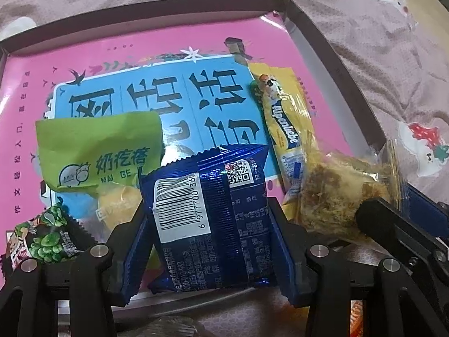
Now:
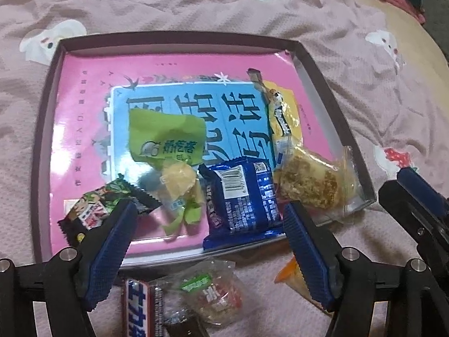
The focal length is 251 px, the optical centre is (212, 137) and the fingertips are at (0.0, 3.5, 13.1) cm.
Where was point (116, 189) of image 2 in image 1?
[49, 221]
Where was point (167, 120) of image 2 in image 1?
[96, 128]
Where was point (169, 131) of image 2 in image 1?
[101, 143]
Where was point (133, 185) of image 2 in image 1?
[68, 215]
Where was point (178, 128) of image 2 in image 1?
[114, 135]
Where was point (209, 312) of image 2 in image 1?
out of view
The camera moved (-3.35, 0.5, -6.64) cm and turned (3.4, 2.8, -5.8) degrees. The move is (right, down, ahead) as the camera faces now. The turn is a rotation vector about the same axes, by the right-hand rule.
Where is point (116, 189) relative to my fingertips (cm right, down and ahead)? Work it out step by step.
Match in image 1: (49, 221)
Lens distortion: too large to triangulate
Depth by eye ≈ 17.3 cm
Right of the camera ≈ -7.1 cm
Down from the camera ≈ 3.8 cm
Offset = (right, down, depth) - fingertips = (-7.1, 3.8, 17.3) - (0.0, 3.5, 13.1) = (-7.1, 0.3, 4.2) cm
Would closing now pinch that exact spot? no
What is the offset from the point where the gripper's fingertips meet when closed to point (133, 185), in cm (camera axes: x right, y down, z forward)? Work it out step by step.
Match in image 1: (68, 215)
Lens distortion: too large to triangulate
Depth by eye ≈ 17.8 cm
Right of the camera ≈ -5.9 cm
Down from the camera ≈ 3.6 cm
Offset = (right, down, depth) - fingertips = (-5.9, 3.6, 17.8) - (0.0, 3.5, 13.1) = (-5.9, 0.1, 4.7) cm
Would closing now pinch that exact spot? no
